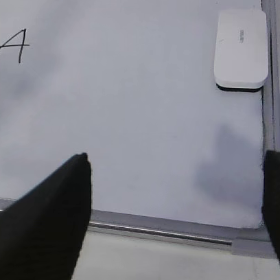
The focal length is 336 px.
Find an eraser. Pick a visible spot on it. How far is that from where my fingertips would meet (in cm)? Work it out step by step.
Where the fingertips would meet: pixel (175, 173), depth ≈ 12.1 cm
Eraser: pixel (241, 56), depth ≈ 40.5 cm
Ahead = object depth − fingertip depth = 40.5 − 12.1 = 28.4 cm
Right of the fingertips ≈ 7.7 cm
Down from the fingertips ≈ -8.1 cm
Total distance = √(ahead² + right² + down²) = √(28.4² + 7.7² + (-8.1)²) = 30.5 cm
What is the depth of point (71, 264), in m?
0.10
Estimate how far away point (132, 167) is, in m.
0.35
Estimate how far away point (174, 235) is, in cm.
30.7
